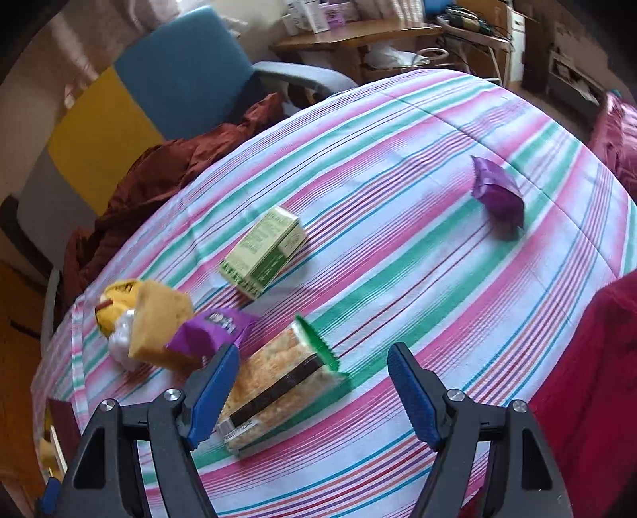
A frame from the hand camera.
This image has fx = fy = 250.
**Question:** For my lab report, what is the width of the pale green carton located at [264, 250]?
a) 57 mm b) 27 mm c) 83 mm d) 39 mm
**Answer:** d) 39 mm

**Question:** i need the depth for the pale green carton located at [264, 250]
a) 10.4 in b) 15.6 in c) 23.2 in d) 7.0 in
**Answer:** d) 7.0 in

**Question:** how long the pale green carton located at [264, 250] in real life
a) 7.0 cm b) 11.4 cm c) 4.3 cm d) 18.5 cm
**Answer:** a) 7.0 cm

